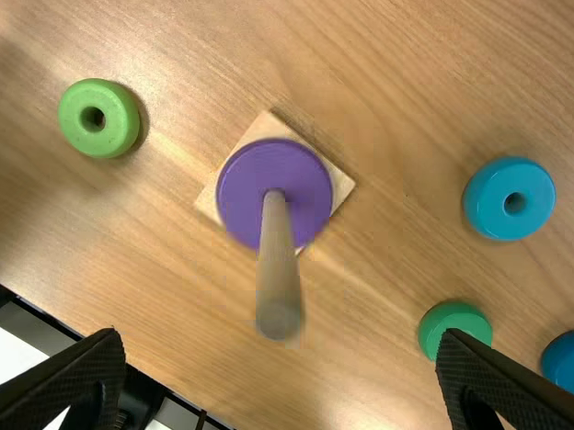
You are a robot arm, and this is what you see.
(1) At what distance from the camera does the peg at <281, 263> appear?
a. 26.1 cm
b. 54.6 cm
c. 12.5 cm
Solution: c. 12.5 cm
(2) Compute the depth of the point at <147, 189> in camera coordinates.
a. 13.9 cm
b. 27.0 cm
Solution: b. 27.0 cm
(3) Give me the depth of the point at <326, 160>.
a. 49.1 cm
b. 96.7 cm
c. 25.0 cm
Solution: c. 25.0 cm
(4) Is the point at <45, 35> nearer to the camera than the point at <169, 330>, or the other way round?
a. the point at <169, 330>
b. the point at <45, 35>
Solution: b. the point at <45, 35>
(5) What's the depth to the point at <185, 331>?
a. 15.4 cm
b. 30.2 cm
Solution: b. 30.2 cm
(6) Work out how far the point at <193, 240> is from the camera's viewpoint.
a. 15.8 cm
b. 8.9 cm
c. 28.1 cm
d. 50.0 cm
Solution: c. 28.1 cm
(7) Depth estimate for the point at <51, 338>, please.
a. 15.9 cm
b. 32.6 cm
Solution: b. 32.6 cm
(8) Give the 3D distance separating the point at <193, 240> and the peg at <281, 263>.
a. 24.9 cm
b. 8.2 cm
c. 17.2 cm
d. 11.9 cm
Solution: c. 17.2 cm
